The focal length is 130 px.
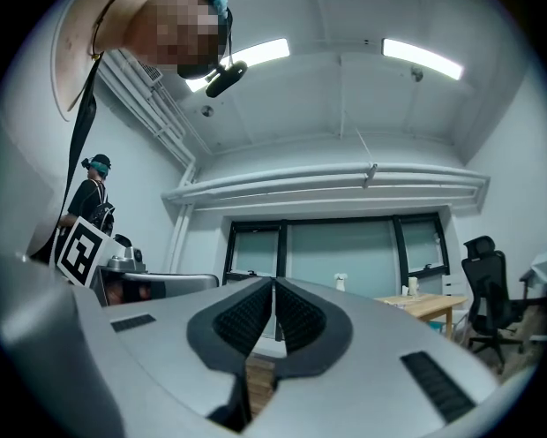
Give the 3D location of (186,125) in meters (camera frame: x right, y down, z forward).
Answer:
(-1.520, -1.593, 1.767)

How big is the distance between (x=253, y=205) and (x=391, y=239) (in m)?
1.997

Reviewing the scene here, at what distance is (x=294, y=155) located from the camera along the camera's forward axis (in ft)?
6.146

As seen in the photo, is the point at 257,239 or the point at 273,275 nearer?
the point at 273,275

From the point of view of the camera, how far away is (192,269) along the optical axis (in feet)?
5.661

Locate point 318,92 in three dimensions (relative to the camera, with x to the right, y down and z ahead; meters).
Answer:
(0.624, -1.753, 1.341)

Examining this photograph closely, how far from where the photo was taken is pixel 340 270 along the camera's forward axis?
153.7cm

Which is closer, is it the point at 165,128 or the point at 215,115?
the point at 165,128

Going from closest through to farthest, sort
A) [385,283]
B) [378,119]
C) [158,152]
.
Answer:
[385,283]
[378,119]
[158,152]

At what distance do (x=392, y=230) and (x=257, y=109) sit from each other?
265.6cm

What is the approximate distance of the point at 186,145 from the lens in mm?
1988

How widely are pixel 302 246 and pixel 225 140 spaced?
2.316 metres

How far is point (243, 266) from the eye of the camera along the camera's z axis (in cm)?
190.4

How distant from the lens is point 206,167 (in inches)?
93.56

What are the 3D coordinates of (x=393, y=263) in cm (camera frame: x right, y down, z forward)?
(156.6, 60.3, 133.5)

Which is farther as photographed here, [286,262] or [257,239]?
[257,239]

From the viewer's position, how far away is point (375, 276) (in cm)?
136.8

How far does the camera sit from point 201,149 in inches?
91.02

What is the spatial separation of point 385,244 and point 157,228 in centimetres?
334.5

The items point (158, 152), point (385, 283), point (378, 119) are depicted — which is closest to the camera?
point (385, 283)

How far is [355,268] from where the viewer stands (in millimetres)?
1486

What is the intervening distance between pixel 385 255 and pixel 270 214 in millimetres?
1642

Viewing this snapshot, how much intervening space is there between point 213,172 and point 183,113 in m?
1.173
